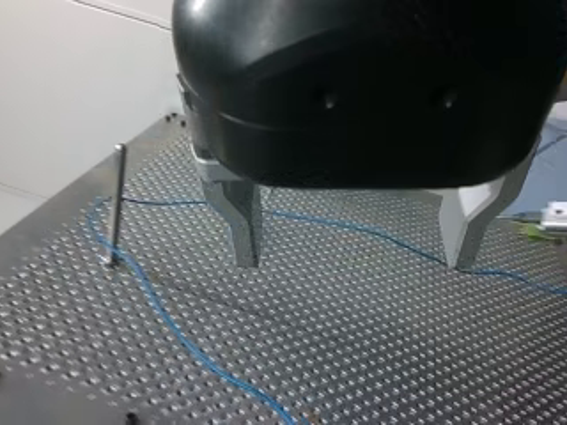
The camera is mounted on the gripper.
Prompt: The point at (401, 278) is how far from the camera? Reply in plain English.
Response: 763 mm or so.

Prompt: How much distance separates the camera from the upright post at pixel (117, 204)? Reply in plain English.
Response: Around 616 mm.

Prompt: camera to the point at (91, 73) distance pls
Reply in plain English.
Response: Depth: 1598 mm.

Prompt: Which one is more distant from the lens: the point at (167, 54) or the point at (443, 280)? Reply in plain English.
Response: The more distant is the point at (167, 54).

Prompt: Using depth, how far is the upright post at pixel (117, 204) from the point at (167, 54)? Reply in plain English.
Response: Estimated: 1001 mm.

Prompt: Quick one: depth of the point at (484, 321)? Reply in plain English.
Response: That's 721 mm.

Prompt: Estimate the distance from the camera to the point at (521, 323). Reply in plain English.
Response: I'd estimate 737 mm.

Prompt: What's the range from the camera to the point at (38, 247)? Reply in plain English.
Response: The depth is 655 mm.

